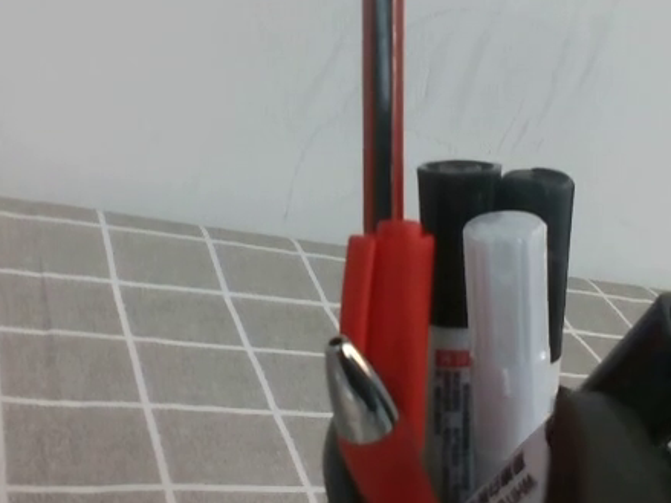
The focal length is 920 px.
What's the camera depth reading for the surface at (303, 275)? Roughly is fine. 45 cm
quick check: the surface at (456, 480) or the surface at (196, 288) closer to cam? The surface at (456, 480)
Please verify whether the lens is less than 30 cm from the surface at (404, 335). Yes
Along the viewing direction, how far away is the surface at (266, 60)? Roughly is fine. 43 cm
